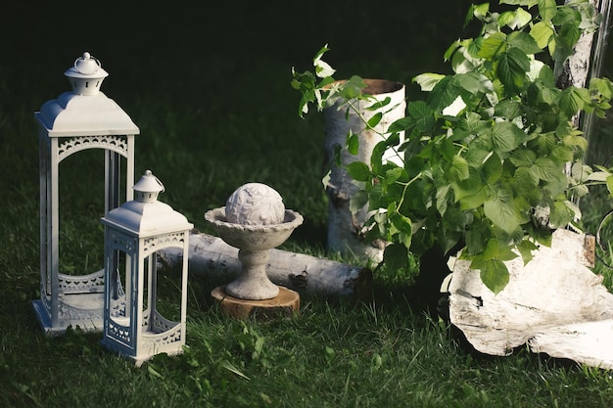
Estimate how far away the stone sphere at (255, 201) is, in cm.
620.2
